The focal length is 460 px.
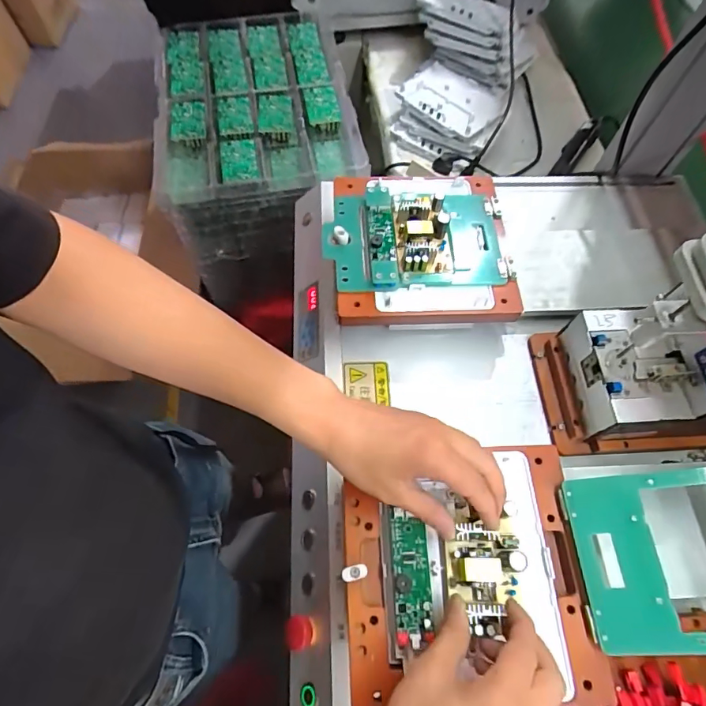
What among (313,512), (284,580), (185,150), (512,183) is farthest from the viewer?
(284,580)

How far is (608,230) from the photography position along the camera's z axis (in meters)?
0.59

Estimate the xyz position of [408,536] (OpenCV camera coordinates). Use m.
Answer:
(0.046, 0.152, 0.377)

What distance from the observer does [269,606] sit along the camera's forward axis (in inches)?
42.17

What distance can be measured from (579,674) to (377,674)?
155 millimetres

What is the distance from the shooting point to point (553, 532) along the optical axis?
1.288 ft

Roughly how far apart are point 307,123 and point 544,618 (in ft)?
2.72

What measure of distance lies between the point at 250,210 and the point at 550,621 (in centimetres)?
74.7

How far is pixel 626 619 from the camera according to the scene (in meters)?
0.35

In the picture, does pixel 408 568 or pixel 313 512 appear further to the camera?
pixel 313 512

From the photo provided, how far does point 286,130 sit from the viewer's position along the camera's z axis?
0.84 m

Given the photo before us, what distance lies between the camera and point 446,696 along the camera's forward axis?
27.7 cm

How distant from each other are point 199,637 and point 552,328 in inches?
20.87

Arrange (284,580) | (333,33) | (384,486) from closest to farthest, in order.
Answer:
(384,486) → (333,33) → (284,580)

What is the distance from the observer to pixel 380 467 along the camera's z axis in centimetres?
33.6

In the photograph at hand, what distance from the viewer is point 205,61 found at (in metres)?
0.89

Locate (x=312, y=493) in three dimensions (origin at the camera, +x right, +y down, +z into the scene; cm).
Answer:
(-4.3, 14.8, 47.9)

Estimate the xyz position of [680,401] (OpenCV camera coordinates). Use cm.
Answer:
(30.5, 4.5, 42.4)

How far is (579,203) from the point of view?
63.0cm

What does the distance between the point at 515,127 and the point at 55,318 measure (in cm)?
89.6

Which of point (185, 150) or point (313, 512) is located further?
point (185, 150)

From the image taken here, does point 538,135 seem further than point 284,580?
No

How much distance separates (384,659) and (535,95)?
101.9cm
